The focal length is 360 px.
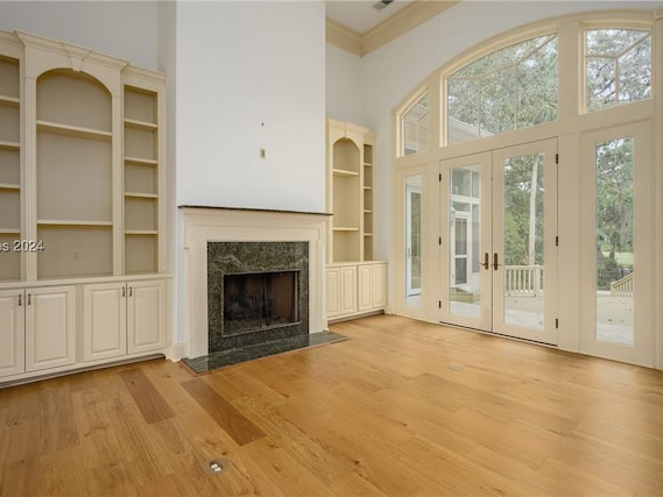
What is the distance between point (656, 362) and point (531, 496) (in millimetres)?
2693

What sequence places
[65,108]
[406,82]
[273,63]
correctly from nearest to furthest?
1. [65,108]
2. [273,63]
3. [406,82]

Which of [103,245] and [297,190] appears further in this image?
[297,190]

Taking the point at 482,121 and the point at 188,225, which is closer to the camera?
the point at 188,225

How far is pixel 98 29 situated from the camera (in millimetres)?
3862

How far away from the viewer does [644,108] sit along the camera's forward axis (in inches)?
137

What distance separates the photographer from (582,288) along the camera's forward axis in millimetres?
3910

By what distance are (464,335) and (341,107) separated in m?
4.16

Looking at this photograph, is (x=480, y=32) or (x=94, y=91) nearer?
(x=94, y=91)

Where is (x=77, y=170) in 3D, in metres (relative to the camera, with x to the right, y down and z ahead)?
(-2.67, -0.82, 3.74)

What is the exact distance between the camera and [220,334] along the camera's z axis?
13.0 ft

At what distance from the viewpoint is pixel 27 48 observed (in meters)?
3.14

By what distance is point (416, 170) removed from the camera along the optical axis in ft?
18.2

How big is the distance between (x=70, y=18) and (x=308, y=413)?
179 inches

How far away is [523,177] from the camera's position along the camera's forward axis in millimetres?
4375

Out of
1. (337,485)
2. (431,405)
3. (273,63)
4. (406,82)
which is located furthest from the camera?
(406,82)

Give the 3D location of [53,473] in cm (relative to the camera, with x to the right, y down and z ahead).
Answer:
(-149, 120, 190)

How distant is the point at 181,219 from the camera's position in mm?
3711

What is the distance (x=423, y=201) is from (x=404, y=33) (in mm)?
2698

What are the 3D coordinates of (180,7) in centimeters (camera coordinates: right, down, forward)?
(-156, -249, 368)

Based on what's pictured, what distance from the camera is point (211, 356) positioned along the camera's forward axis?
3.79 meters

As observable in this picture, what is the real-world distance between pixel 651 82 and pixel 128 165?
538cm

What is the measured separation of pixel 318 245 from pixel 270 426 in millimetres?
2670
